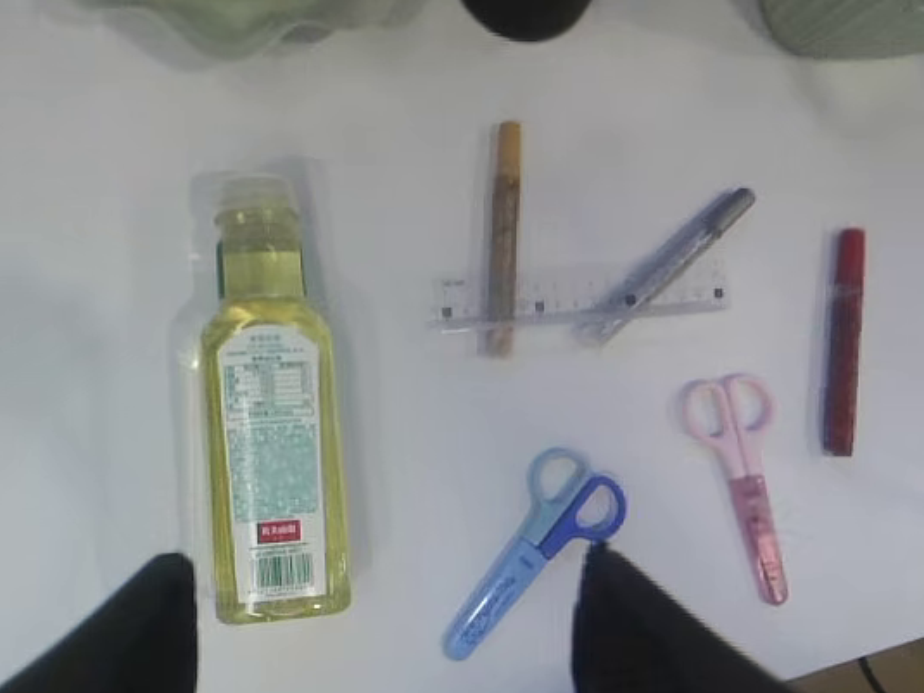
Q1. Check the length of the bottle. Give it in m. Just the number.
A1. 0.198

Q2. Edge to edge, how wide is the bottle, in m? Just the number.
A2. 0.058

